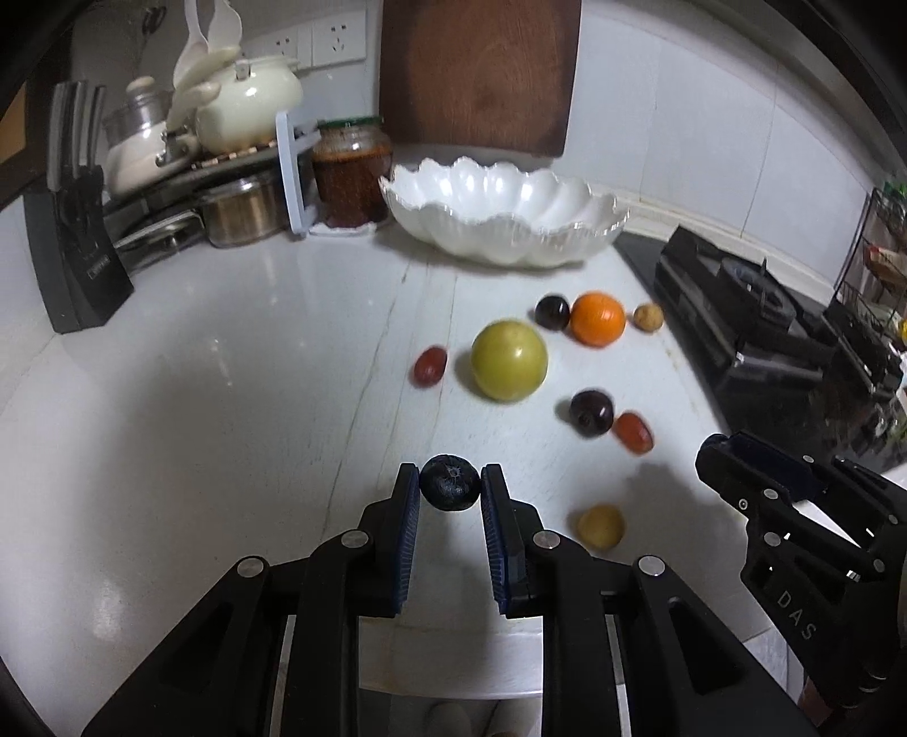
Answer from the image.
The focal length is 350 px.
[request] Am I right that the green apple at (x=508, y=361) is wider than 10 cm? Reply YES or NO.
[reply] NO
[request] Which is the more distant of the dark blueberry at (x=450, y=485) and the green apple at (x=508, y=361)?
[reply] the green apple
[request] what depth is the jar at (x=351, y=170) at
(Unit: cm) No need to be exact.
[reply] 34 cm, roughly.
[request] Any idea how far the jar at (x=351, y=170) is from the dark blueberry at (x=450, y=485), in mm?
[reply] Somewhere around 373 mm.
